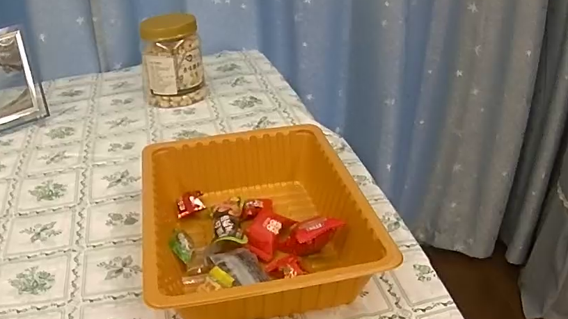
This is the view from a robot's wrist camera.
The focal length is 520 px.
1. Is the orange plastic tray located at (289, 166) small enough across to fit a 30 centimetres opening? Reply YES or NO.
YES
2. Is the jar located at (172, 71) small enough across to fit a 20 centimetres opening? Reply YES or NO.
YES
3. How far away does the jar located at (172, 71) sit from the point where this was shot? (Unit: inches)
32.1 inches
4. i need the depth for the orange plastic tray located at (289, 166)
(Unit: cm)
63.5 centimetres
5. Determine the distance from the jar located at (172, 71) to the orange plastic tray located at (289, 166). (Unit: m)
0.297 metres
